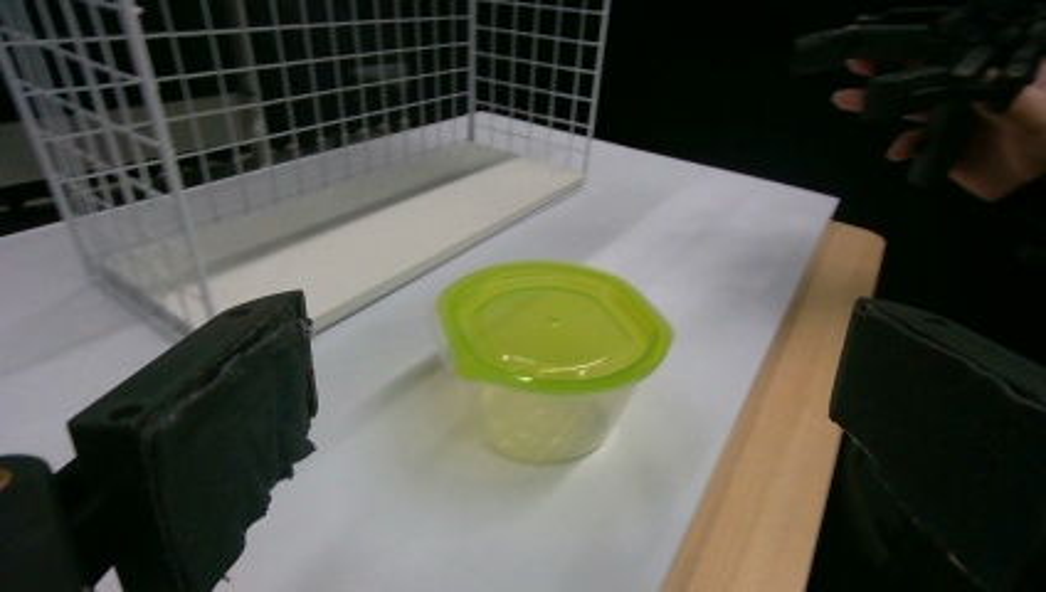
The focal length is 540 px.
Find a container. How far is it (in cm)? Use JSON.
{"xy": [553, 358], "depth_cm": 23.1}
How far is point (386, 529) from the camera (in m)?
0.221
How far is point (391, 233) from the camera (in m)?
0.414
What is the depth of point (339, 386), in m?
0.289
